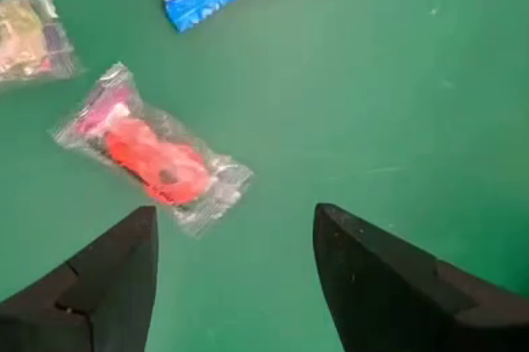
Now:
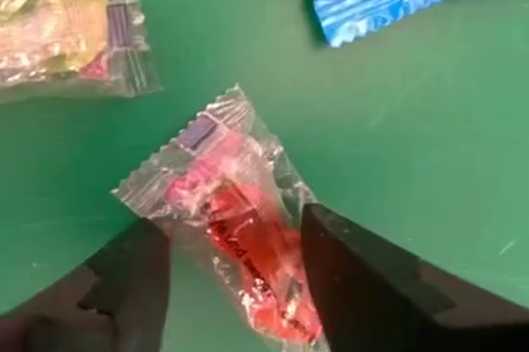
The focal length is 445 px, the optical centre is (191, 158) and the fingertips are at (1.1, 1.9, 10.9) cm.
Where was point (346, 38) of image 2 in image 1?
[188, 26]
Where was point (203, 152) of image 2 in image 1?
[96, 106]
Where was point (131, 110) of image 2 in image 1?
[69, 86]
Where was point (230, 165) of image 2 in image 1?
[114, 111]
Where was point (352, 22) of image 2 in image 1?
[190, 16]
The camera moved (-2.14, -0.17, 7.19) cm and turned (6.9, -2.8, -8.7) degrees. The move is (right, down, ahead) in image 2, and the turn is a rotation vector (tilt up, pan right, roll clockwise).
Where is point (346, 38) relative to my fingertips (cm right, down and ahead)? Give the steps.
Same point in image 1: (188, 26)
Lens distortion: small
With the camera's turn undone = (188, 26) rotated by (-6.9, 2.8, 8.7) degrees = (225, 85)
Parallax in x = 225 − 346 = -121 px
Pixels from centre = 225 − 191 = 34 px
Depth = (focal length × move right − pixels from centre × move ahead) ÷ parallax = (445 × (-2.14) − 34 × 7.19) ÷ (-121) = (-952.3 − 244.46) ÷ (-121) = -1196.76 ÷ (-121) = 9.9 cm
Right of the camera = (x − centre x) × depth ÷ focal length = (346 − 191) × 9.9 ÷ 445 = 3.4 cm
Down from the camera = (y − centre y) × depth ÷ focal length = (38 − 158) × 9.9 ÷ 445 = -2.7 cm
From the fingertips = (right, down, depth) − fingertips = (3.4, -2.7, 9.9) − (1.1, 1.9, 10.9) = (2.3, -4.6, -1.0) cm
Is that point where the fingertips would close? no
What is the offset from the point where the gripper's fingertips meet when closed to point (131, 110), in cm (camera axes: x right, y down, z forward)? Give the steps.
Same point in image 1: (69, 86)
Lens distortion: small
With the camera's turn undone = (69, 86) rotated by (-6.9, 2.8, 8.7) degrees = (102, 125)
Parallax in x = 102 − 131 = -29 px
Pixels from centre = 102 − 191 = -89 px
Depth = (focal length × move right − pixels from centre × move ahead) ÷ parallax = (445 × (-2.14) − (-89) × 7.19) ÷ (-29) = (-952.3 − (-639.91)) ÷ (-29) = -312.39 ÷ (-29) = 10.8 cm
Right of the camera = (x − centre x) × depth ÷ focal length = (131 − 191) × 10.8 ÷ 445 = -1.5 cm
Down from the camera = (y − centre y) × depth ÷ focal length = (110 − 158) × 10.8 ÷ 445 = -1.2 cm
From the fingertips = (right, down, depth) − fingertips = (-1.5, -1.2, 10.8) − (1.1, 1.9, 10.9) = (-2.6, -3.1, -0.1) cm
Is that point where the fingertips would close? no
